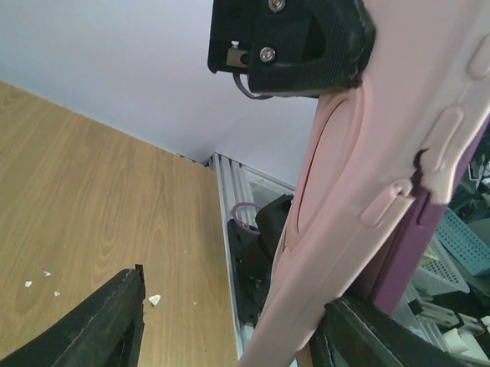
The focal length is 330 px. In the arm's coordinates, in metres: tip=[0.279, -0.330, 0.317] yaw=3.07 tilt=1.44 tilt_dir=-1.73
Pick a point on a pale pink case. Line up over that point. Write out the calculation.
Pale pink case: pixel (421, 99)
Where the gripper would land: (223, 287)
Gap right in the image ≈ -0.001 m
Gap up in the image ≈ -0.006 m, after correcting for the viewing angle (in raw pixels, the point is above the landing spot)
Image right, in the arm's axes = (cos(yaw), sin(yaw)) = (cos(3.07), sin(3.07)) = (-0.997, 0.072)
Image up, in the arm's axes = (-sin(yaw), cos(yaw)) = (-0.072, -0.997)
Move = gap right · image right + gap up · image up = -0.001 · (-0.997, 0.072) + (-0.006) · (-0.072, -0.997) = (0.001, 0.006) m
Target = tip + move = (0.279, -0.330) + (0.001, 0.006) = (0.280, -0.324) m
Length of the move = √(0.001² + 0.006²) = 0.006 m
Lined up to begin with (within 0.02 m)? 0.006 < 0.02, so yes
